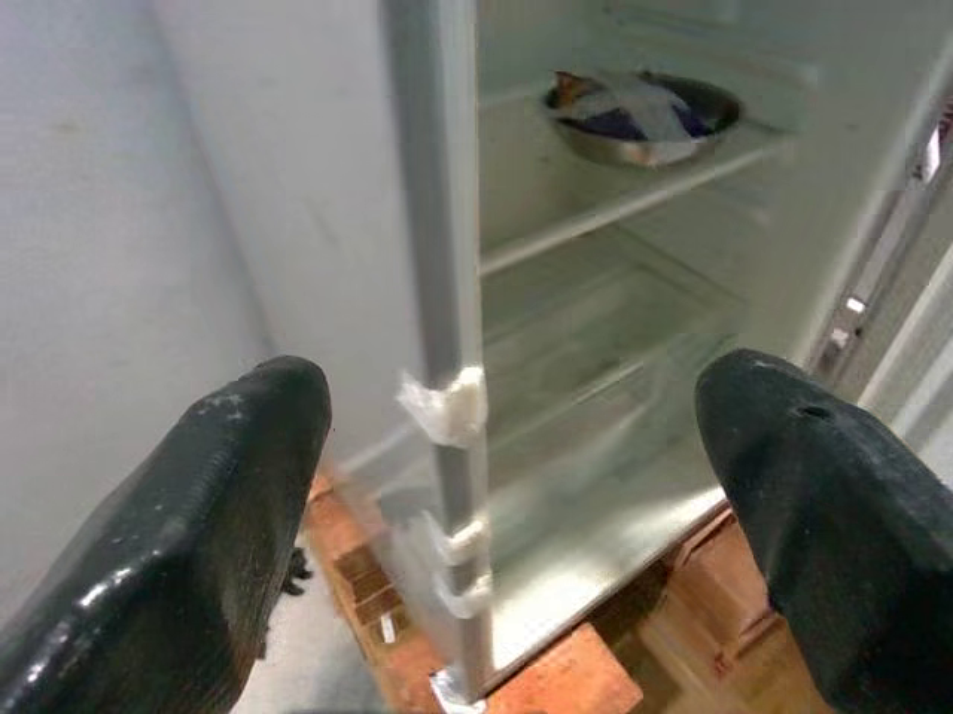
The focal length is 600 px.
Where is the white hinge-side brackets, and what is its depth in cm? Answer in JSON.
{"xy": [442, 405], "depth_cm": 29.2}
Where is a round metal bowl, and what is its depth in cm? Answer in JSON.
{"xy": [641, 116], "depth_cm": 46.1}
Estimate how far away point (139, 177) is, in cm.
55.2
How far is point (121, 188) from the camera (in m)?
0.548
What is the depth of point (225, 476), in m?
0.063
